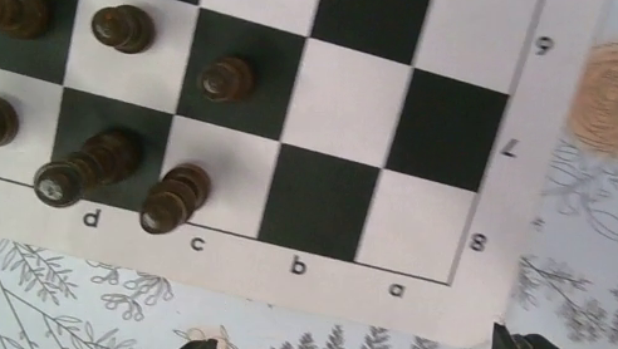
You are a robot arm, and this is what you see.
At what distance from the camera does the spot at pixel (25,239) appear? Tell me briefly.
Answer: Roughly 7.8 in from the viewpoint.
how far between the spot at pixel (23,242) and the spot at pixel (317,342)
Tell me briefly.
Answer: Straight line: 4.4 in.
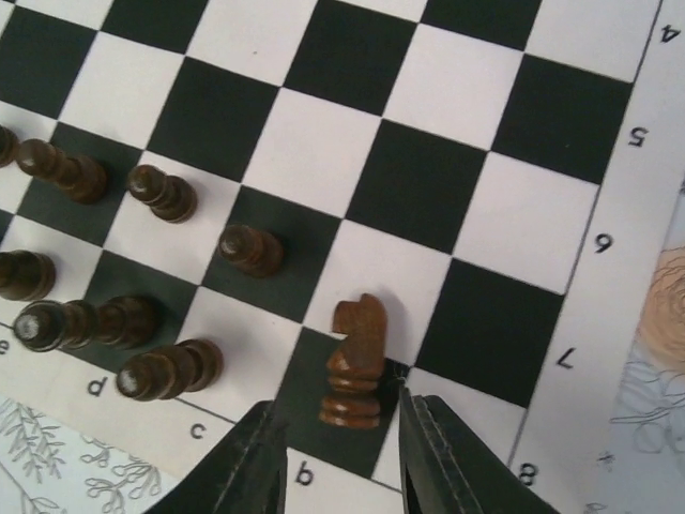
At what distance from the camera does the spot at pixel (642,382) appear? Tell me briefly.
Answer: Roughly 5.4 in from the viewpoint.
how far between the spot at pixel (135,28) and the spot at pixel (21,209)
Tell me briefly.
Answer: Straight line: 3.0 in.
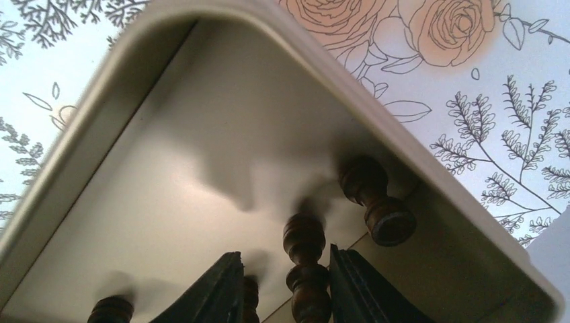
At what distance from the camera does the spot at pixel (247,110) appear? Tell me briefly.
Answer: Roughly 3.6 in from the viewpoint.
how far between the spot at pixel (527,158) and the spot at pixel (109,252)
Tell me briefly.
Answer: Straight line: 6.9 in.
